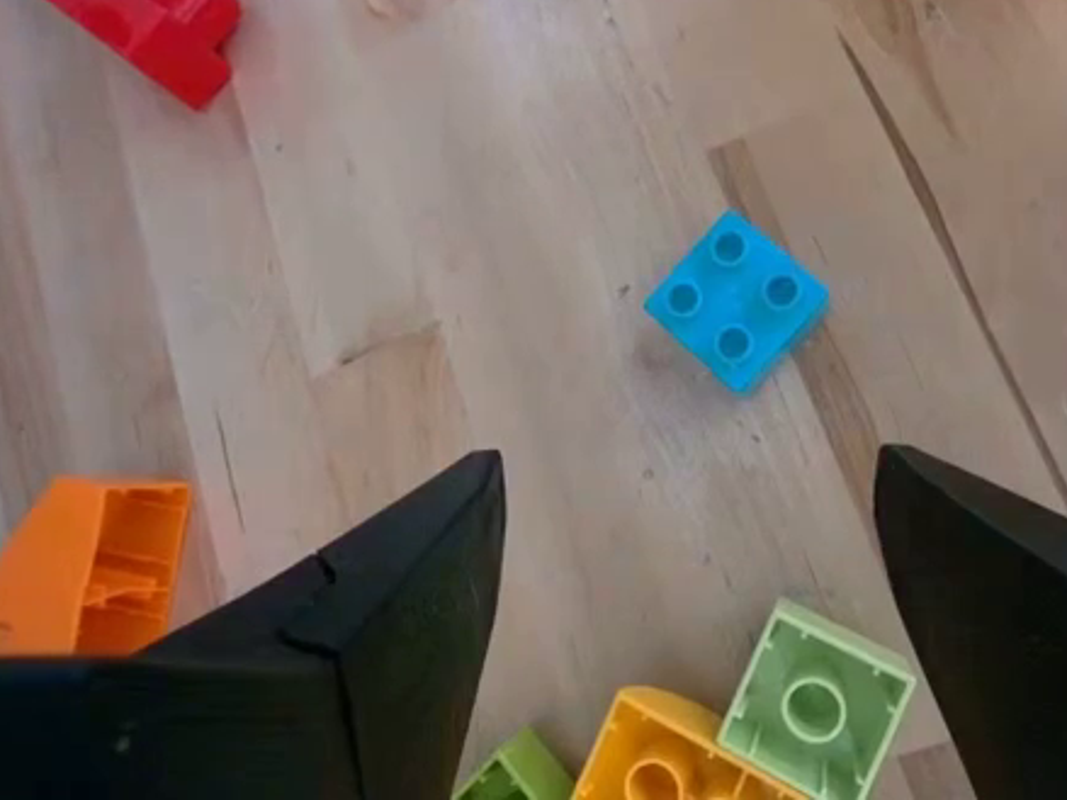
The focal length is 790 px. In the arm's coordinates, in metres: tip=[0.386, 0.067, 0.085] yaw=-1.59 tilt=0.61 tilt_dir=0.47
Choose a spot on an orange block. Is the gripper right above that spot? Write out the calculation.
Orange block: pixel (78, 567)
Going straight down, the gripper lands at: (788, 494)
Gap right in the picture ≈ -0.182 m
Gap up in the picture ≈ -0.020 m
Picture right, in the arm's axes = (cos(yaw), sin(yaw)) = (cos(-1.59), sin(-1.59)) = (-0.019, -1.000)
Picture up, in the arm's axes = (-sin(yaw), cos(yaw)) = (1.000, -0.019)
Move = gap right × picture right + gap up × picture up = -0.182 × (-0.019, -1.000) + (-0.020) × (1.000, -0.019) = (-0.017, 0.182) m
Target = tip + move = (0.386, 0.067) + (-0.017, 0.182) = (0.369, 0.249) m
Length of the move = √((-0.017)² + 0.182²) = 0.183 m
Lined up (within 0.02 m)? 0.183 ≥ 0.02, so no
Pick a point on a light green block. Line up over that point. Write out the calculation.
Light green block: pixel (817, 691)
Going straight down, the gripper lands at: (788, 494)
Gap right in the picture ≈ 0.007 m
Gap up in the picture ≈ -0.042 m
Picture right, in the arm's axes = (cos(yaw), sin(yaw)) = (cos(-1.59), sin(-1.59)) = (-0.019, -1.000)
Picture up, in the arm's axes = (-sin(yaw), cos(yaw)) = (1.000, -0.019)
Move = gap right × picture right + gap up × picture up = 0.007 × (-0.019, -1.000) + (-0.042) × (1.000, -0.019) = (-0.042, -0.006) m
Target = tip + move = (0.386, 0.067) + (-0.042, -0.006) = (0.344, 0.061) m
Length of the move = √((-0.042)² + (-0.006)²) = 0.042 m
Lined up to begin with (within 0.02 m)? 0.042 ≥ 0.02, so no
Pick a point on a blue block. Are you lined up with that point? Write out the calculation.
Blue block: pixel (732, 297)
Going straight down, the gripper lands at: (788, 494)
Gap right in the picture ≈ -0.009 m
Gap up in the picture ≈ 0.046 m
Picture right, in the arm's axes = (cos(yaw), sin(yaw)) = (cos(-1.59), sin(-1.59)) = (-0.019, -1.000)
Picture up, in the arm's axes = (-sin(yaw), cos(yaw)) = (1.000, -0.019)
Move = gap right × picture right + gap up × picture up = -0.009 × (-0.019, -1.000) + 0.046 × (1.000, -0.019) = (0.046, 0.008) m
Target = tip + move = (0.386, 0.067) + (0.046, 0.008) = (0.432, 0.075) m
Length of the move = √(0.046² + 0.008²) = 0.047 m
Lined up (within 0.02 m)? 0.047 ≥ 0.02, so no
